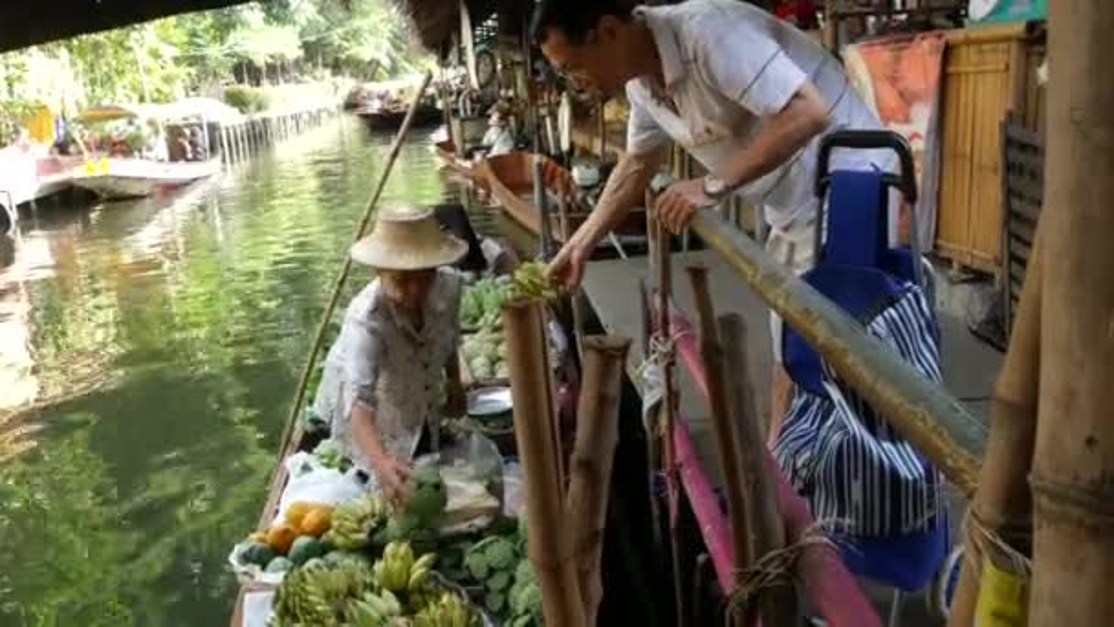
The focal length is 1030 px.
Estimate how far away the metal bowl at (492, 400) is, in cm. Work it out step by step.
Edge pixels: (467, 401), (512, 401)
True size ≈ 23.6 cm
Size in the image = 512 - 467 = 45 px
Distance from the camera = focal length · true size / size in the image = 1030 · 23.6 / 45 = 540.2 cm
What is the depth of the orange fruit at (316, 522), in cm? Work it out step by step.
Edge pixels: (300, 520), (331, 520)
True size ≈ 12.0 cm
Size in the image = 331 - 300 = 31 px
Distance from the camera = focal length · true size / size in the image = 1030 · 12.0 / 31 = 398.7 cm
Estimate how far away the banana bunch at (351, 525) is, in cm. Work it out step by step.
Edge pixels: (330, 518), (386, 518)
True size ≈ 21.0 cm
Size in the image = 386 - 330 = 56 px
Distance from the camera = focal length · true size / size in the image = 1030 · 21.0 / 56 = 386.2 cm
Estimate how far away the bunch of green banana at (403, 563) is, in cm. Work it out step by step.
Edge pixels: (375, 560), (427, 582)
True size ≈ 19.2 cm
Size in the image = √((427 - 375)² + (582 - 560)²) = 56 px
Distance from the camera = focal length · true size / size in the image = 1030 · 19.2 / 56 = 353.1 cm
